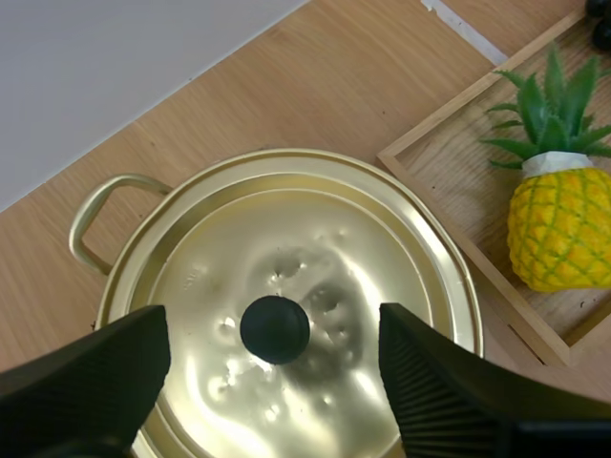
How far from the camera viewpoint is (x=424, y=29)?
28.6cm

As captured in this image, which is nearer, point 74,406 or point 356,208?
point 74,406

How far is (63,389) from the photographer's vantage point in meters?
0.07

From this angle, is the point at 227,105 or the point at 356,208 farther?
the point at 227,105

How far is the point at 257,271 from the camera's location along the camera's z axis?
173 millimetres

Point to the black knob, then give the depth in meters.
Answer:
[275,329], 0.138 meters

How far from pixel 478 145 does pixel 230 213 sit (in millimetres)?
172

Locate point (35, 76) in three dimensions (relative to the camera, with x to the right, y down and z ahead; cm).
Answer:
(-22.7, -12.2, 30.4)

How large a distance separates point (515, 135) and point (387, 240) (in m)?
0.14

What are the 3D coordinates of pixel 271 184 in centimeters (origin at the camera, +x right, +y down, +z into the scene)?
(-1.9, -1.9, 18.4)

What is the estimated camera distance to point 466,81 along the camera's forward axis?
272 mm

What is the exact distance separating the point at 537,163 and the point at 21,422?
0.23 m

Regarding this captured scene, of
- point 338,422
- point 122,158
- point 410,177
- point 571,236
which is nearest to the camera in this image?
point 338,422

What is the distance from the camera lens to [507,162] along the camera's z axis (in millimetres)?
236

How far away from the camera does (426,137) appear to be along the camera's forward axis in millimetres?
246

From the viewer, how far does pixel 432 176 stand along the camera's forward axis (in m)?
0.24

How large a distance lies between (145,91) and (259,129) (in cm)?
9.9

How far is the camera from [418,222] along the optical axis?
0.17 metres
